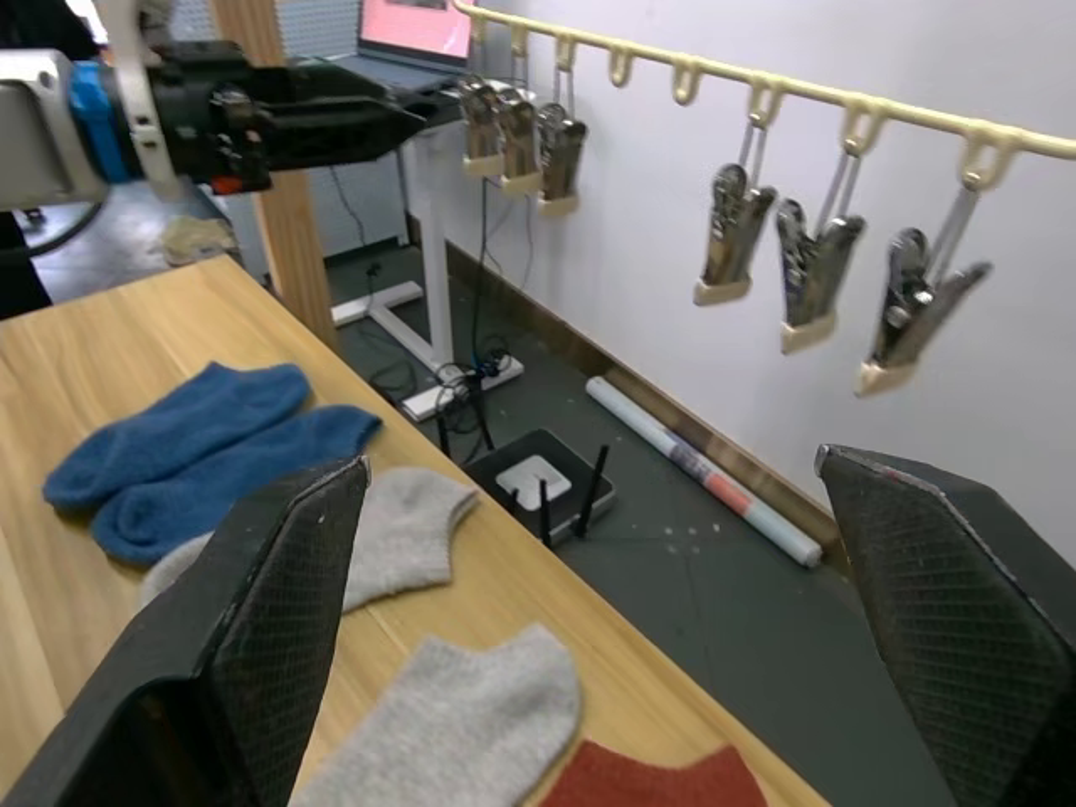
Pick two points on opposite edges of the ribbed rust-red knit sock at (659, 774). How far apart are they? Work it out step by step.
Real size ≈ 8.8 cm
Edges: (562, 774), (750, 774)
Apparent size = 750 − 562 = 188 px
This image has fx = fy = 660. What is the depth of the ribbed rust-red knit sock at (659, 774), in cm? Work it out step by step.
Distance from the camera = focal length × real size / apparent size = 660 × 8.8 / 188 = 30.9 cm
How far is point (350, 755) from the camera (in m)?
0.312
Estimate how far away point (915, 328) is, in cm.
25.4
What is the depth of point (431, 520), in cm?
41.6
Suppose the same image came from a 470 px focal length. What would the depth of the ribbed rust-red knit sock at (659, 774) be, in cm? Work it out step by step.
Distance from the camera = focal length × real size / apparent size = 470 × 8.8 / 188 = 22.0 cm
